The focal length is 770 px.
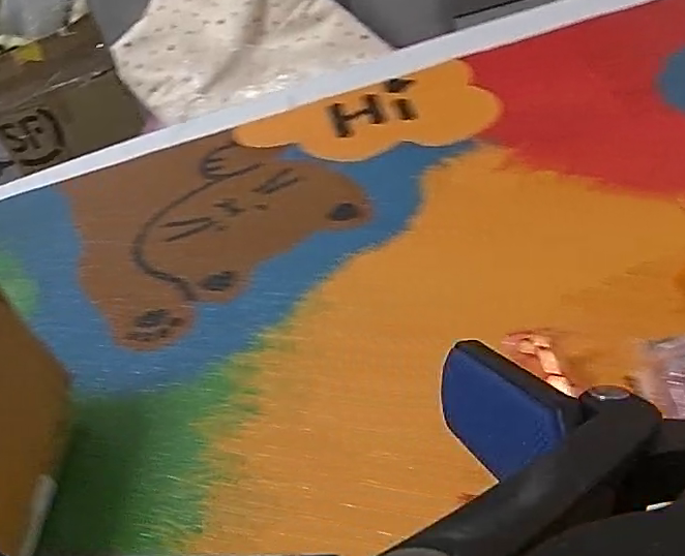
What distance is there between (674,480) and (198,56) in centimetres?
90.3

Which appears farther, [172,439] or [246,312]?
[246,312]

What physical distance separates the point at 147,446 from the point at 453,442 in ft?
0.423

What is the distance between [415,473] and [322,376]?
66 millimetres

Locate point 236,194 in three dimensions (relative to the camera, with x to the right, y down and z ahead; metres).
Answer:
(-0.060, -0.047, 0.434)

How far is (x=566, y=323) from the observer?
31.1 cm

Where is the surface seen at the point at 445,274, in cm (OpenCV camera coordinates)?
(4.7, -0.1, 35.0)

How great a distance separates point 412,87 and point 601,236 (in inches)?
7.06

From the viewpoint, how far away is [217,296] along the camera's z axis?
37.8cm

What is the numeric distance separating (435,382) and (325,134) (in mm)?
200

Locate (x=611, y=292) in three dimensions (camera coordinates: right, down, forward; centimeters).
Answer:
(11.4, 0.9, 31.6)

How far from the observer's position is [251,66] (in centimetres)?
91.5

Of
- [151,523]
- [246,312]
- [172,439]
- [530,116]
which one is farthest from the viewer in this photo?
[530,116]

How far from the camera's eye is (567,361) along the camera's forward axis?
298mm

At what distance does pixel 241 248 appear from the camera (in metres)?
0.401

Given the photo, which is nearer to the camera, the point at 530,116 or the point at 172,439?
the point at 172,439

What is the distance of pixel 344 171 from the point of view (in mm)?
426

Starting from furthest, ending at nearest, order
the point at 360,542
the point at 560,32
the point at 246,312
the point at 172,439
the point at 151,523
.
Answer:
the point at 560,32 > the point at 246,312 > the point at 172,439 > the point at 151,523 > the point at 360,542

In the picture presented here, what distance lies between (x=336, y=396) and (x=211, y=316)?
86 mm

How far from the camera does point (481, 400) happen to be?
0.121 m

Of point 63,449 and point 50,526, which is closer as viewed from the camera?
point 50,526

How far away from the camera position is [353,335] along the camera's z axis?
13.32 inches

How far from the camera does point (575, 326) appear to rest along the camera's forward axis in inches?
12.17
